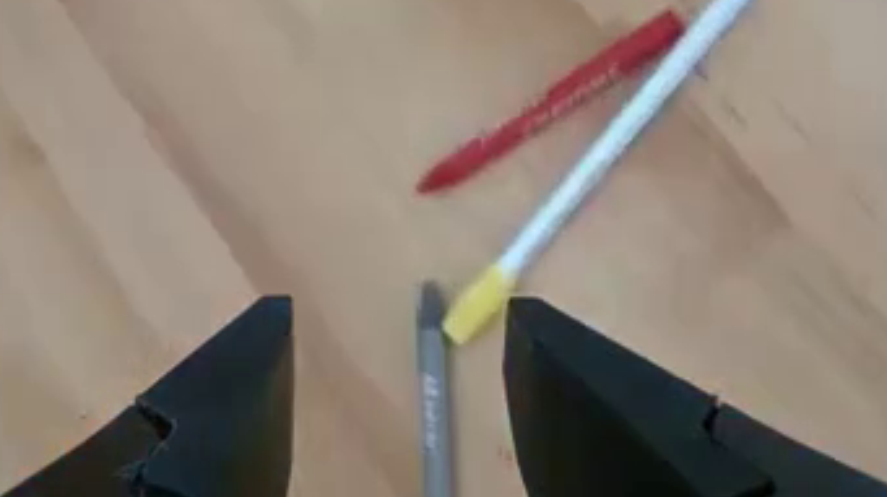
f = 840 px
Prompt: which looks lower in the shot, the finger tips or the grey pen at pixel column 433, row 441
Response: The grey pen at pixel column 433, row 441

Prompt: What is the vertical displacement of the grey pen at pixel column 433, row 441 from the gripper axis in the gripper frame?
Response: Down by 0.105 m

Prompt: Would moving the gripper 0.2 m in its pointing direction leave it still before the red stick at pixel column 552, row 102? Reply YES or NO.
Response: NO

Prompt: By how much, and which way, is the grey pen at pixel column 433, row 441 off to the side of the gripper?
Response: Right by 0.021 m

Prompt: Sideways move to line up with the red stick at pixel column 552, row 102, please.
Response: Right by 0.054 m

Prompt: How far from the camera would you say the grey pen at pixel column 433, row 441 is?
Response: 0.253 m

